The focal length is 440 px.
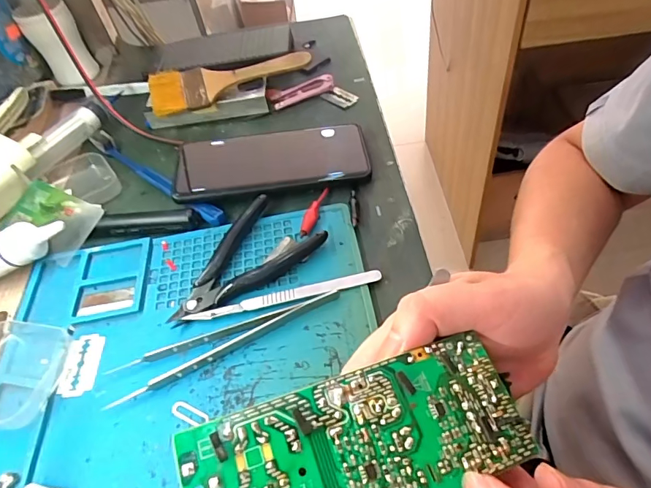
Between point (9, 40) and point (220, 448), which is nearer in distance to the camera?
point (220, 448)

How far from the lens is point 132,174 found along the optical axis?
1.395 ft

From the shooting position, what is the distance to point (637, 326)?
320 mm

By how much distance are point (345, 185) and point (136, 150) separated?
8.87 inches

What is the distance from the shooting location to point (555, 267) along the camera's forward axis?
0.242 meters

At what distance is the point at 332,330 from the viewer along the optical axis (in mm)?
290

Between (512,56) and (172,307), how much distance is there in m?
0.690

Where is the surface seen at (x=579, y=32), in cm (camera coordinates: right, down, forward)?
(42.1, -35.0, 71.1)

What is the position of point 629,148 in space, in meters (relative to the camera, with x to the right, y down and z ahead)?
(0.221, -0.069, 0.310)

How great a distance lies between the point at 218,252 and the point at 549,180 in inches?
10.57

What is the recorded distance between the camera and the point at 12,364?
0.302 m

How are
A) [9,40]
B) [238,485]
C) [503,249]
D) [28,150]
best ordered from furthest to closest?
[503,249]
[9,40]
[28,150]
[238,485]

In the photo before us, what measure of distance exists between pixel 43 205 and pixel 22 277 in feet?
0.204

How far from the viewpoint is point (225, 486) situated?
0.526 feet

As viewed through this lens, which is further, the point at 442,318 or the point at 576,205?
the point at 576,205

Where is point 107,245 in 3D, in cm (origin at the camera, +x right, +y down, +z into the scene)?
(-17.2, 0.2, 36.3)

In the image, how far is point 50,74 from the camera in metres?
0.545

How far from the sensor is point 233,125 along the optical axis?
46.0cm

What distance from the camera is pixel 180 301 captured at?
32.2 cm

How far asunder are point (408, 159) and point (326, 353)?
1.310m

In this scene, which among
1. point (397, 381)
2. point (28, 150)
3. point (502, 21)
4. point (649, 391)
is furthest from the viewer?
point (502, 21)

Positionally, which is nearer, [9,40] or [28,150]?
[28,150]

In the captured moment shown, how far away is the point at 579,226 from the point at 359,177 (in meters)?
0.169
